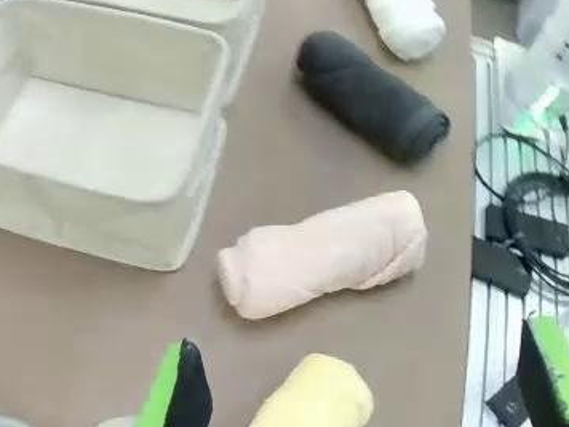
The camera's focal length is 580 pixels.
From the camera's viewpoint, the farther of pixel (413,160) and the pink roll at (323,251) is pixel (413,160).
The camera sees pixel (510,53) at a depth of 1072 mm.
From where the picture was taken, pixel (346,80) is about 686 mm away.
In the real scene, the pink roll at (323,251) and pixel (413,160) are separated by 233 mm, point to point.
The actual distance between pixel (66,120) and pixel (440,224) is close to 471 mm.
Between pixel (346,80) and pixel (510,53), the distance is 564 mm.
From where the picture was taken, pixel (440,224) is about 683 mm away.
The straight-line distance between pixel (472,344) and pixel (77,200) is 562 mm.
